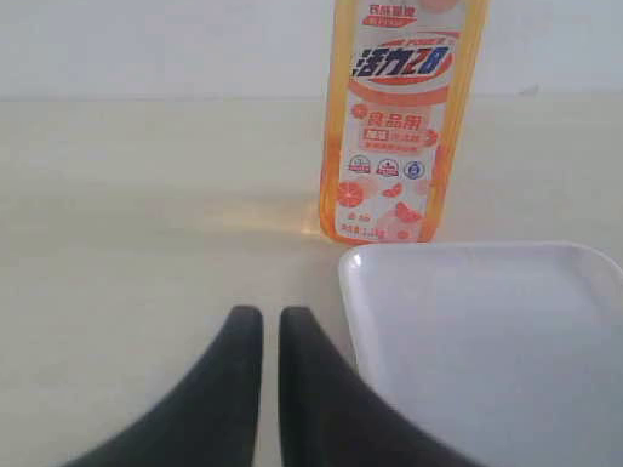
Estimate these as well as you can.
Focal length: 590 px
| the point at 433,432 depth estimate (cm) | 30.9 |
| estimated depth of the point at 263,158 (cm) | 52.8 |
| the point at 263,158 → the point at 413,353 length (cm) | 24.5 |
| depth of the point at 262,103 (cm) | 62.3 |
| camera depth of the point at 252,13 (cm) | 57.1 |
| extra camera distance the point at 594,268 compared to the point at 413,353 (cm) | 6.4 |
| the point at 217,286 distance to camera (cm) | 38.9 |
